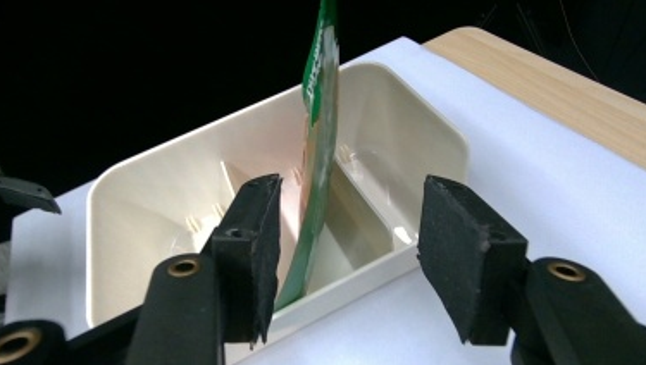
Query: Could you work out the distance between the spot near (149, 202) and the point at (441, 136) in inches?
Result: 8.9 inches
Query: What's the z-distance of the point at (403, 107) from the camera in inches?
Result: 11.0 inches
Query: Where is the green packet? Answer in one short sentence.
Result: The green packet is standing upright in the off-white bin.
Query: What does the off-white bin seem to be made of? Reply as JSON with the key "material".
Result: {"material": "plastic"}
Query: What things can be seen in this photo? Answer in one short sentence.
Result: There is an off-white divided bin, a thin green packet, black gripper fingers, a white surface and a light wooden edge.
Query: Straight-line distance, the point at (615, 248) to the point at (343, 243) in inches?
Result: 7.3 inches
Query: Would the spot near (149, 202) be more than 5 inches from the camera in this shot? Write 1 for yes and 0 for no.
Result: 1
